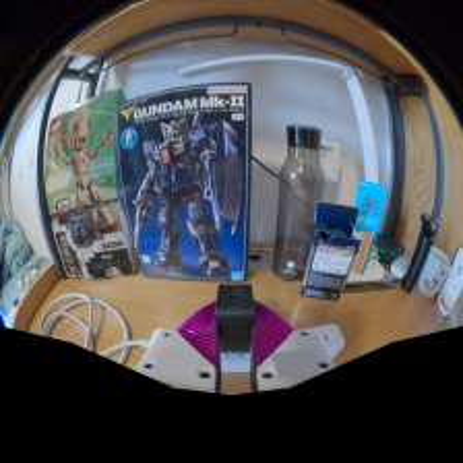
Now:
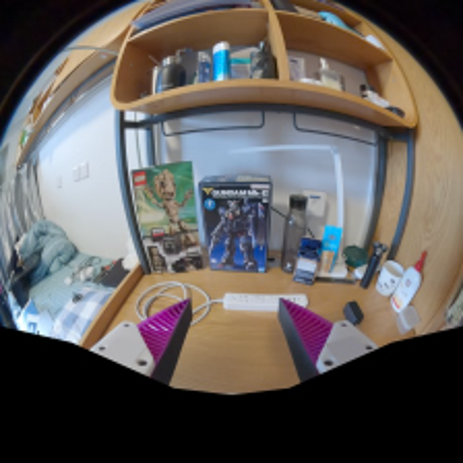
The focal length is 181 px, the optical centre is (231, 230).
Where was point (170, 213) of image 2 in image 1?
[78, 172]
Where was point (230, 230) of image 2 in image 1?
[166, 190]
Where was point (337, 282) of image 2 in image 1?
[371, 288]
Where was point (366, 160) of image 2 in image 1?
[379, 116]
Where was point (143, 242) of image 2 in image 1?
[52, 227]
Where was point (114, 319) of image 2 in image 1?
out of view
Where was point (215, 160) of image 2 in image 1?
hidden
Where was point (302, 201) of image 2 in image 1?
[313, 131]
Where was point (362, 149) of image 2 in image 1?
[372, 103]
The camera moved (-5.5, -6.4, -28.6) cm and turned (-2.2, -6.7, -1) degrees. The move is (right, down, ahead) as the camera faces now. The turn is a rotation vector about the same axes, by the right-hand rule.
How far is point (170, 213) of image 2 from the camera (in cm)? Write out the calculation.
Match in image 1: (78, 172)
Lens distortion: too large to triangulate
Estimated depth ≈ 52.7 cm
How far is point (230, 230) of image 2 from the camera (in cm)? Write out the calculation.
Match in image 1: (166, 190)
Lens distortion: small
Corrected for the turn = (166, 190) rotated by (2.2, 6.7, 1) degrees = (189, 183)
Disparity in y = 183 - 230 = -47 px
Pixels from centre = 183 - 230 = -47 px
Depth = (focal length · move down - pixels from centre · move ahead) / disparity = (181 · (-6.4) - (-47) · (-28.6)) / (-47) = (-1158.4 - 1344.2) / (-47) = -2502.6 / (-47) = 53.2 cm
